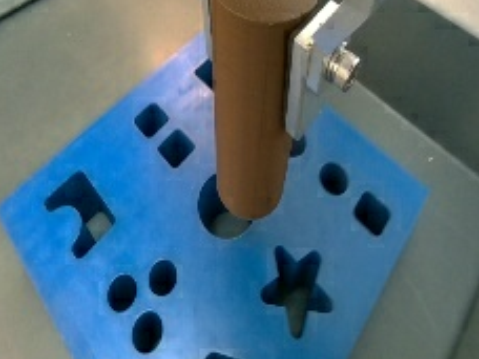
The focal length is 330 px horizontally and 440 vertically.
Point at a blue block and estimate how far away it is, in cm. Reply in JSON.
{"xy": [148, 305], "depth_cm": 20.7}
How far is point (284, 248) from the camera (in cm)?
22.6
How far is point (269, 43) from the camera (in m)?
0.109
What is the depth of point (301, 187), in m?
0.248
